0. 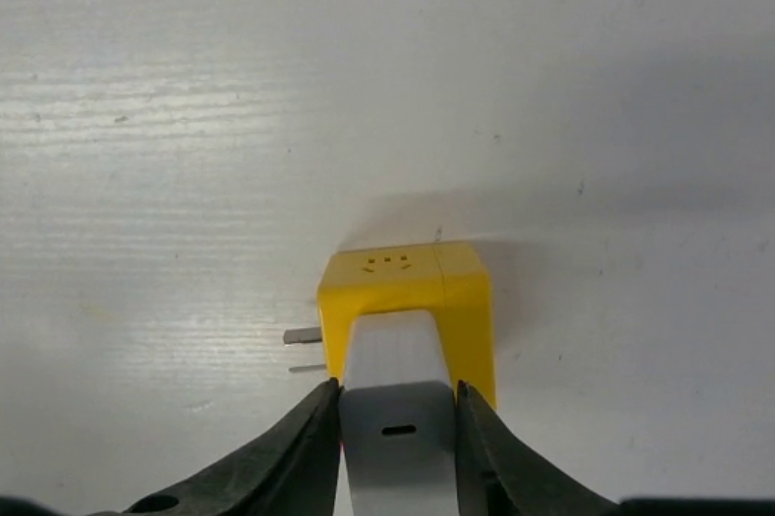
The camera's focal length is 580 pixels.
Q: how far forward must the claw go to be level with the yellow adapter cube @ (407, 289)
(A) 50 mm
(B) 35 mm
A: (A) 50 mm
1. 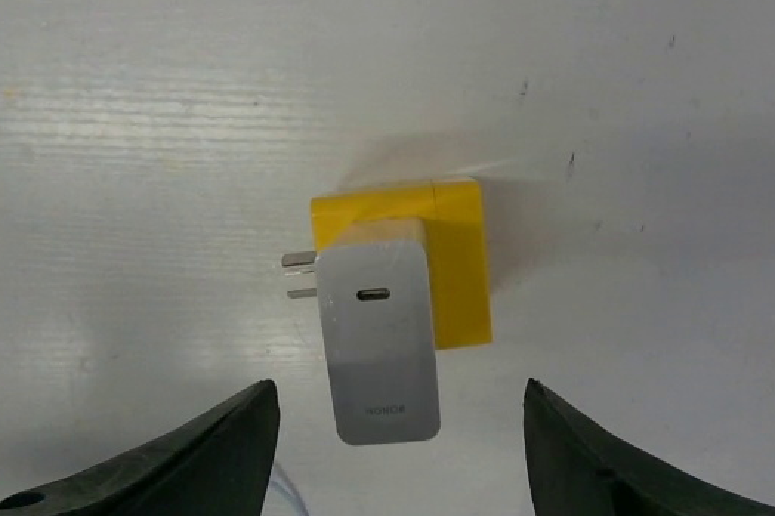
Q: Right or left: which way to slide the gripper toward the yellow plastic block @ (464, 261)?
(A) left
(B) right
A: (B) right
